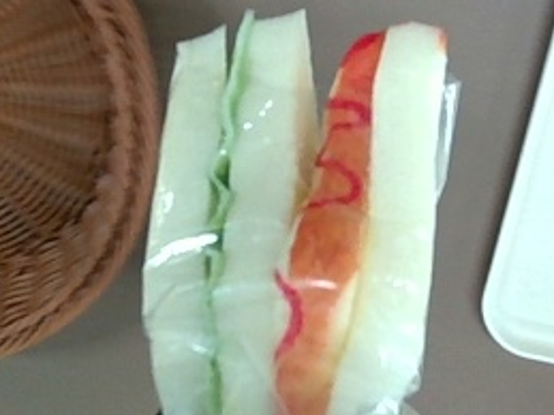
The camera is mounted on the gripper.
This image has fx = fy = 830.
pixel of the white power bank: white power bank not found
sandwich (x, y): 296,229
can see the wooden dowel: no
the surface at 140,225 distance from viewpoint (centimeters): 45.1
